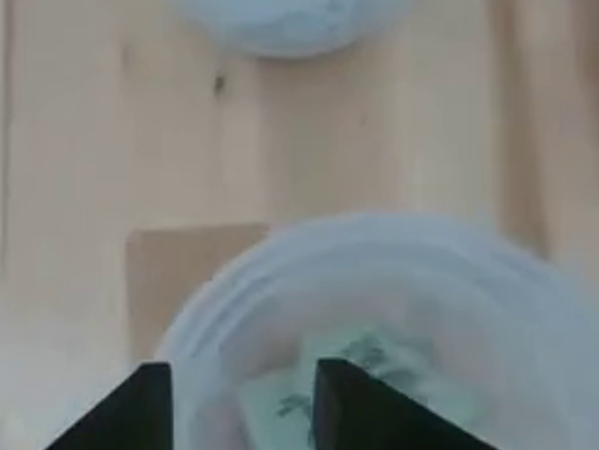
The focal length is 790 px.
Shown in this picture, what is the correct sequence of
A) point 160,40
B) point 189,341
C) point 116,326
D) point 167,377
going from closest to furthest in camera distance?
point 167,377
point 189,341
point 116,326
point 160,40

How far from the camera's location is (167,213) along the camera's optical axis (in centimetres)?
26.2

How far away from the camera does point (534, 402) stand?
0.571ft

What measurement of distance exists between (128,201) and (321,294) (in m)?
0.109

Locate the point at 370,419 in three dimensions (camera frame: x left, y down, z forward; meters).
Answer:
(-0.007, 0.021, 0.087)

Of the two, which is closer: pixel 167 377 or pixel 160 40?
pixel 167 377

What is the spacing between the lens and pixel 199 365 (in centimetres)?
17.2

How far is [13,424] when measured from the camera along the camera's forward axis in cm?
24.8

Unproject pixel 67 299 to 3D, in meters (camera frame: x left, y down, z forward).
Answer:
(0.078, 0.025, 0.256)

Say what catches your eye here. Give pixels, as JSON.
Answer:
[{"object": "cups", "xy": [292, 3]}]

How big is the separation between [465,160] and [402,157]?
0.065ft

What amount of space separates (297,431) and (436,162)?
11.6cm

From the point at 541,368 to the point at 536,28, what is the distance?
0.141 meters

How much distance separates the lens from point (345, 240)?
173 millimetres

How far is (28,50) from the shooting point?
27.4 cm

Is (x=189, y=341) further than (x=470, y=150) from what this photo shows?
No

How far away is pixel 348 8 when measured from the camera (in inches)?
9.55

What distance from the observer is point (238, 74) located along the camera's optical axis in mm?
272
